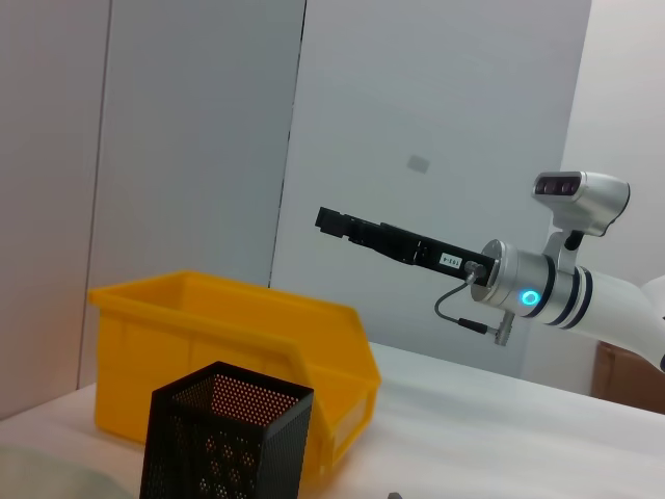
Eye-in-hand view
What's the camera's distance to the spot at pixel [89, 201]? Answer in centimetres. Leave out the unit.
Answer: 58.7
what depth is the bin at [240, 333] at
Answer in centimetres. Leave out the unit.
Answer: 46.8
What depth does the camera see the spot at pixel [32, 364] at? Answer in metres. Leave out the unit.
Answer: 0.560
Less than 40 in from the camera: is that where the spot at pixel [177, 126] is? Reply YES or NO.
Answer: YES
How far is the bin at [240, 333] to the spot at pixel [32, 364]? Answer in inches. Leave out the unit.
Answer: 8.6
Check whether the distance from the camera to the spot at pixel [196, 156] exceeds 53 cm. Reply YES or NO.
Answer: YES
